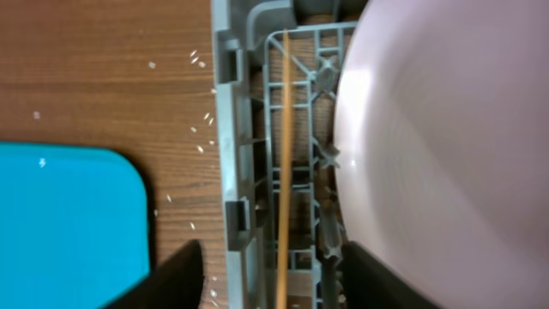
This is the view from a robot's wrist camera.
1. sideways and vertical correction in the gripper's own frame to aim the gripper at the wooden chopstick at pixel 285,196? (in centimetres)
1 cm to the right, 6 cm down.
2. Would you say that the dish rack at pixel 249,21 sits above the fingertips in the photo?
Yes.
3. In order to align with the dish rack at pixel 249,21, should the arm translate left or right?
Left.
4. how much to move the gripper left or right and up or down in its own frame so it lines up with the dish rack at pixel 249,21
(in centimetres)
2 cm to the left, 7 cm up.
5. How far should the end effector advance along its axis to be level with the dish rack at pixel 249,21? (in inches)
5 in.
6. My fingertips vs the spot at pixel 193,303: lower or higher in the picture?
Higher.
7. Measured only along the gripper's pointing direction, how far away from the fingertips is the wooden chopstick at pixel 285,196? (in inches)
5 in.
